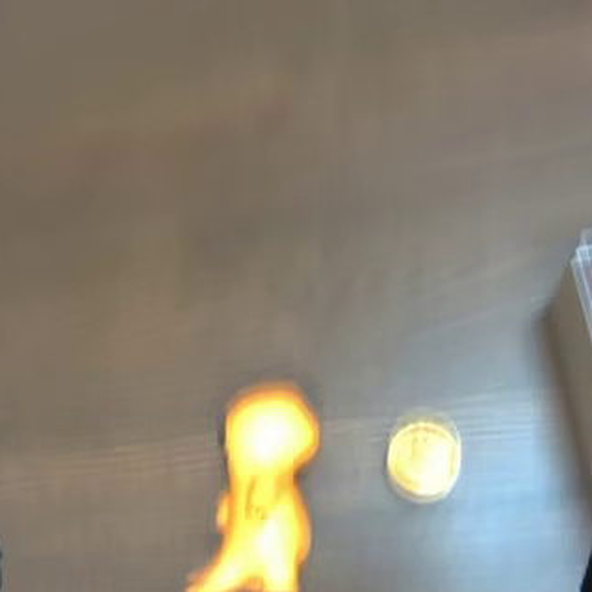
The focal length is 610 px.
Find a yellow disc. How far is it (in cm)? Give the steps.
Position in the image: (427, 446)
Endpoints: (388, 458), (459, 458)
Span in pixels = 459 - 388 = 71 px
True span ~ 4.9 cm
Depth = focal length * true span / span in pixels = 610 * 4.9 / 71 = 42.1 cm
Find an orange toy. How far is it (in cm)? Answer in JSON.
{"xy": [262, 516], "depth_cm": 39.0}
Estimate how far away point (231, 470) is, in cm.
42.0
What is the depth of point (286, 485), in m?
0.411
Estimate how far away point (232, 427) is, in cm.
42.8
